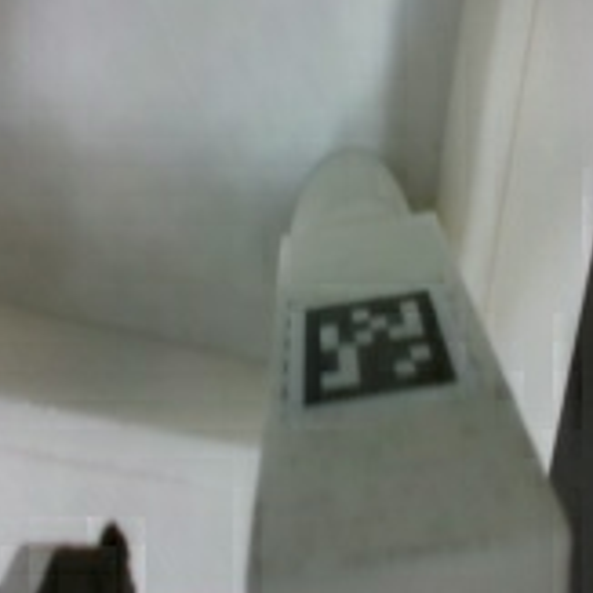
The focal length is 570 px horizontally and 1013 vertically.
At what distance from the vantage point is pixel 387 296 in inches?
3.64

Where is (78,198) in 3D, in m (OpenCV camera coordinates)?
(-0.053, -0.014, 0.143)

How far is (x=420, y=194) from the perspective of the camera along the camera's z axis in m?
0.14

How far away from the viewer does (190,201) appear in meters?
0.14

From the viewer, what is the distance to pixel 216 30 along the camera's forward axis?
13.6 cm

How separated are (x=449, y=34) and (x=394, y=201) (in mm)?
30

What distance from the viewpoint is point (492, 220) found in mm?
119

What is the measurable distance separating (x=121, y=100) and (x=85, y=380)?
0.124 feet

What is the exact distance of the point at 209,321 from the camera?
15.0 cm

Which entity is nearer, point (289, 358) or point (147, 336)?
point (289, 358)

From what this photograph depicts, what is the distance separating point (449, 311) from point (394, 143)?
5.8cm

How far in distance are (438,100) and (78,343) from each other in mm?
94

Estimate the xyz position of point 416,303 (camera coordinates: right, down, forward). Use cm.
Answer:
(1.9, 0.1, 9.0)

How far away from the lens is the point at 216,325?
150 millimetres

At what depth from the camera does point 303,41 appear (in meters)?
0.14

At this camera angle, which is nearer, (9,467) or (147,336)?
(9,467)

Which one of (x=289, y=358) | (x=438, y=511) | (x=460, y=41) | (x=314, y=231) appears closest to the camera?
(x=438, y=511)

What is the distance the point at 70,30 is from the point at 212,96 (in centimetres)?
3.3

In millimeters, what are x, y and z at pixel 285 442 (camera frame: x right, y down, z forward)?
(-1, 10, 71)

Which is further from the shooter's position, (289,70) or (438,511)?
(289,70)

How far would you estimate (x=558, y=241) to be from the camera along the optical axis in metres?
0.12

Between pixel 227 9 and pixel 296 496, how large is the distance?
88mm

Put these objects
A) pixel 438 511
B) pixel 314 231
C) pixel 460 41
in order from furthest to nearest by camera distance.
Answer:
pixel 460 41 > pixel 314 231 > pixel 438 511
